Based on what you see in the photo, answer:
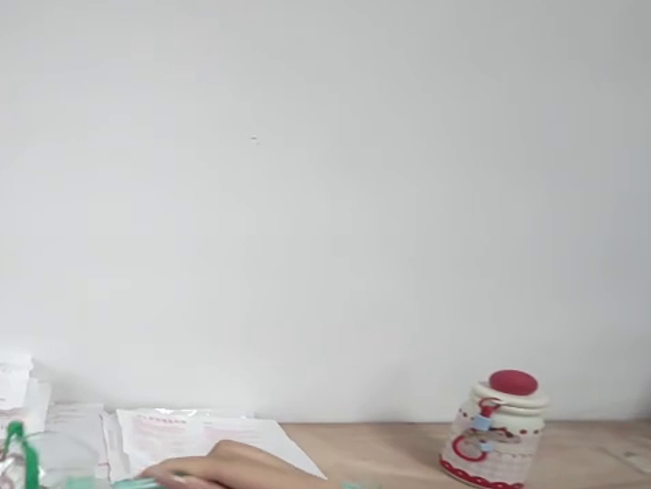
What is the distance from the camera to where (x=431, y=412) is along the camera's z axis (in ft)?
2.656

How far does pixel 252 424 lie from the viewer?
0.647 meters

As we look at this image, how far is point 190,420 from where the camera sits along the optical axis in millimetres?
600

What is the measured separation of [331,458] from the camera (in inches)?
24.74

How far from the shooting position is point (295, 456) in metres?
0.597
